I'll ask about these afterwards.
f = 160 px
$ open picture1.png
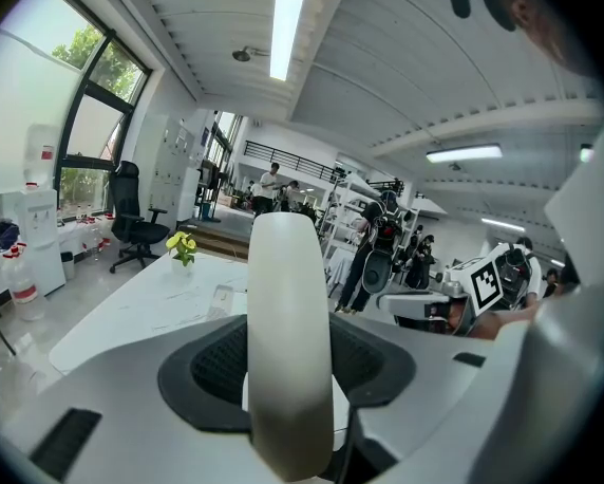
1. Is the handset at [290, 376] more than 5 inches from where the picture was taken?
no
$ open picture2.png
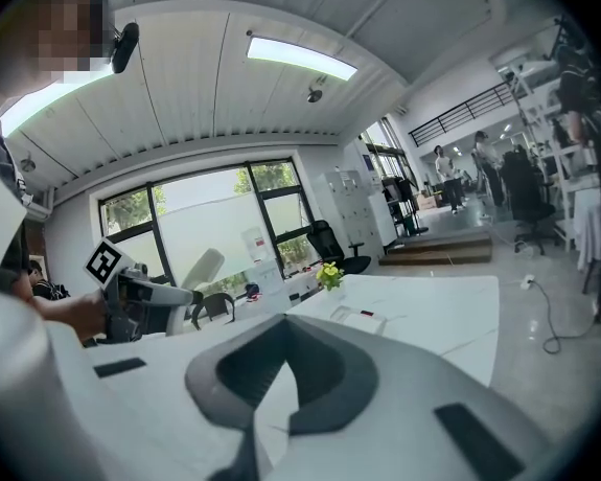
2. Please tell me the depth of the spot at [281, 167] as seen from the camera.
around 117.2 inches
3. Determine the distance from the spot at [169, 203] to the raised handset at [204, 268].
around 103.5 inches
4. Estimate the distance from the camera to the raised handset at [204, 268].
around 9.7 inches
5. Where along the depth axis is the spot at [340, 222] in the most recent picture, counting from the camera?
around 96.9 inches
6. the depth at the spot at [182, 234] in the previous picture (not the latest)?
around 18.9 inches
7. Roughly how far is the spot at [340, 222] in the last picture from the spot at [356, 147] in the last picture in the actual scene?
around 104.2 inches
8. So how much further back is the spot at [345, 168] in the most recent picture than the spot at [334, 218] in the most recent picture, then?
around 31.6 inches
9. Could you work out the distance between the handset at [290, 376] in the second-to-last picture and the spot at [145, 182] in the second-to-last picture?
around 98.5 inches
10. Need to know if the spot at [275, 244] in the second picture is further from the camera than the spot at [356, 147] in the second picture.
no
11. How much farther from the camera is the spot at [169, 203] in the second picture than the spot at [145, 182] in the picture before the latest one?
23.5 inches
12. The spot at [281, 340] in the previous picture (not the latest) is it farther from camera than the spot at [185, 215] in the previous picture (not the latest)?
no
